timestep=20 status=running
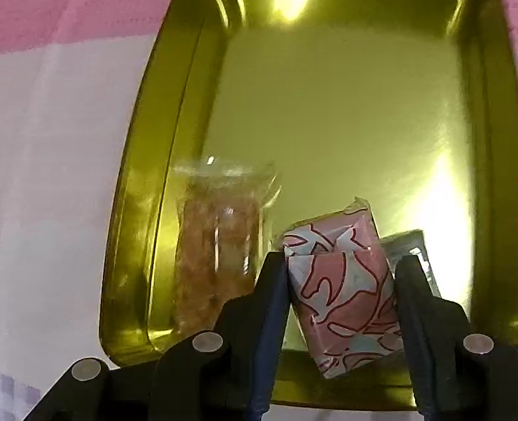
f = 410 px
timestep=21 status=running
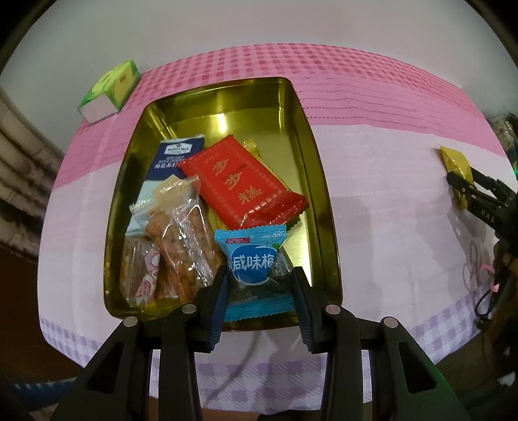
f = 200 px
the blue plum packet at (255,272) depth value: 11cm.
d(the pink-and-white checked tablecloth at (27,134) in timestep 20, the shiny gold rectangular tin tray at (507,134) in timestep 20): 30cm.
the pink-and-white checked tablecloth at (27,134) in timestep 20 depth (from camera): 26cm.
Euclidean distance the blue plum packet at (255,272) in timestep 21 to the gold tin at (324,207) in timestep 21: 7cm.
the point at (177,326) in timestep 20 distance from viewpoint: 19cm.
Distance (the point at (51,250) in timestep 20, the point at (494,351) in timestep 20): 24cm.
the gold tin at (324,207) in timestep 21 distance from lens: 14cm.
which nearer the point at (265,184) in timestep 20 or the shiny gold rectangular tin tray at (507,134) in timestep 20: The shiny gold rectangular tin tray at (507,134) in timestep 20.
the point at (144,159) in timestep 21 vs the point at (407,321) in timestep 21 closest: The point at (407,321) in timestep 21.
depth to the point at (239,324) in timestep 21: 11cm.
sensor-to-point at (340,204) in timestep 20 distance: 20cm.
